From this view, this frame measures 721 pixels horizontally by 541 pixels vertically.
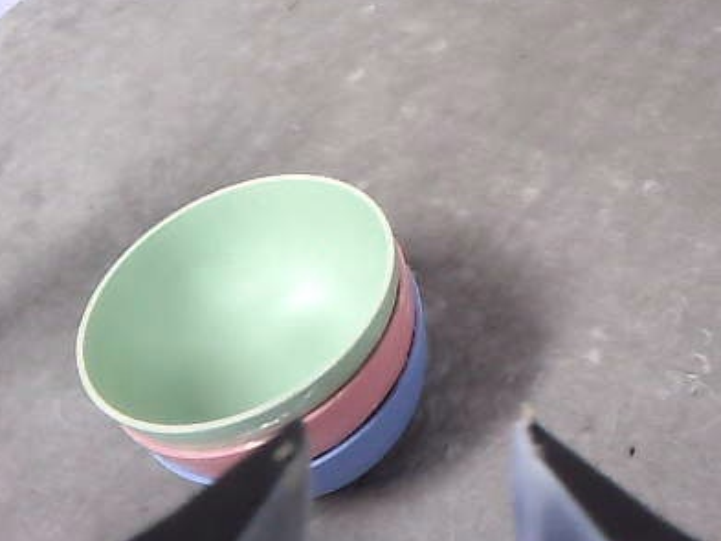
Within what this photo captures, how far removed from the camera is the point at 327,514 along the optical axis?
41.8 centimetres

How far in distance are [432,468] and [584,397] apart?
0.085 metres

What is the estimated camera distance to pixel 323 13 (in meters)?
0.692

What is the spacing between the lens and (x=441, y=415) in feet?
1.409

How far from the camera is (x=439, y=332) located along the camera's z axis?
18.15 inches

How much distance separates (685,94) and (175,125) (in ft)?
1.247

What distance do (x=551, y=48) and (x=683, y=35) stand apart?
3.46 inches

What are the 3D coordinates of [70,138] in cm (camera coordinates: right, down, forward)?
(-23.5, -10.8, 69.5)

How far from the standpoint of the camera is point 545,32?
23.13 inches

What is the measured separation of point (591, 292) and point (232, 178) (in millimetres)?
279

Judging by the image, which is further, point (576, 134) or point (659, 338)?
point (576, 134)

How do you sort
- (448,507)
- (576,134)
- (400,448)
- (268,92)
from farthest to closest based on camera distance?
1. (268,92)
2. (576,134)
3. (400,448)
4. (448,507)

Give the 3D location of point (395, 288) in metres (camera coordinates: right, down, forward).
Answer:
(0.015, 0.008, 0.357)

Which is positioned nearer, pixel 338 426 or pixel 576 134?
pixel 338 426

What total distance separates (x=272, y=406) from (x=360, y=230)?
11.4 centimetres

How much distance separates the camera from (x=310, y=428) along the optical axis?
0.338m

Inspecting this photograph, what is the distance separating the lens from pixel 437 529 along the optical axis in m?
0.394

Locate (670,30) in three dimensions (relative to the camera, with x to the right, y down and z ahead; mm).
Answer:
(208, -162, 548)

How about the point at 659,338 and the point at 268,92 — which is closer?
the point at 659,338

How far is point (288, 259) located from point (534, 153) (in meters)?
0.180

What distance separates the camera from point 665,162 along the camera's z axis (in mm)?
481

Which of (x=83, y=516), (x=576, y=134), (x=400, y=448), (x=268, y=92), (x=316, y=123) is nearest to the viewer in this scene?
(x=400, y=448)

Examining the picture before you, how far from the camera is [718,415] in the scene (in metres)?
0.379
